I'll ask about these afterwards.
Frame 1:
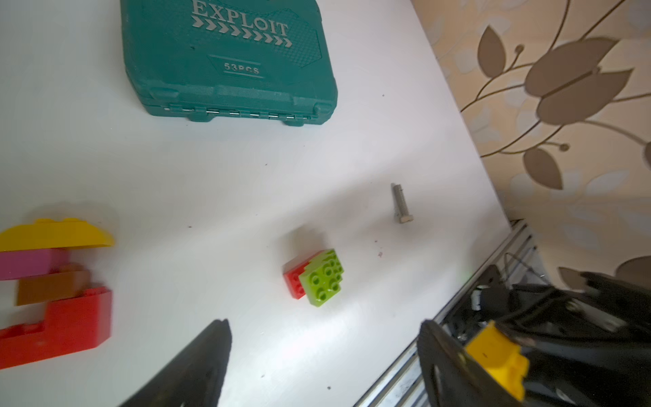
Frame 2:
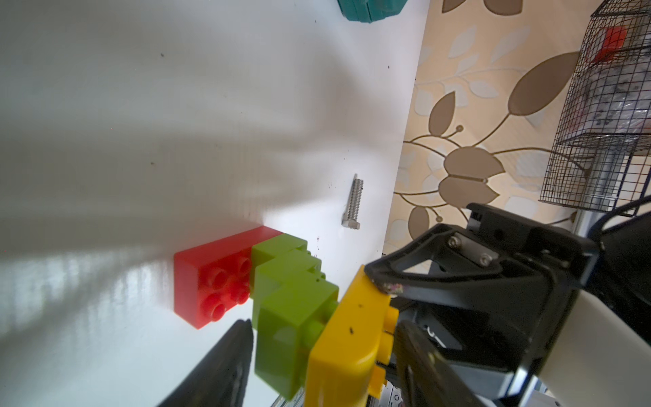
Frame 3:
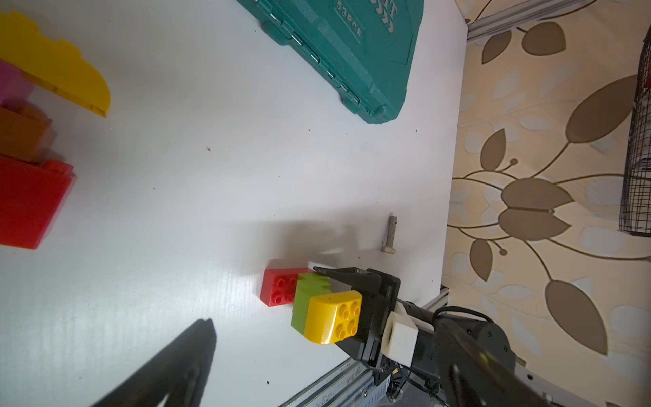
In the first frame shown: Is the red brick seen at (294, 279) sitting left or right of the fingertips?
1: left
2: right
1
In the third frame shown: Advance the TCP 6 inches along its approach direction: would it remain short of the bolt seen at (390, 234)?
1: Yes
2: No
1
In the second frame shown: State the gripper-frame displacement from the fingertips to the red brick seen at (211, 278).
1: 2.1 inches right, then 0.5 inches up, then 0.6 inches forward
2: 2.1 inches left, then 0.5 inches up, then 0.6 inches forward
2
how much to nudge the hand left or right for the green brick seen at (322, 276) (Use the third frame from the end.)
0.1 inches left.
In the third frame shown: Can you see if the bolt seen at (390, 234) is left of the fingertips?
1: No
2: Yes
1
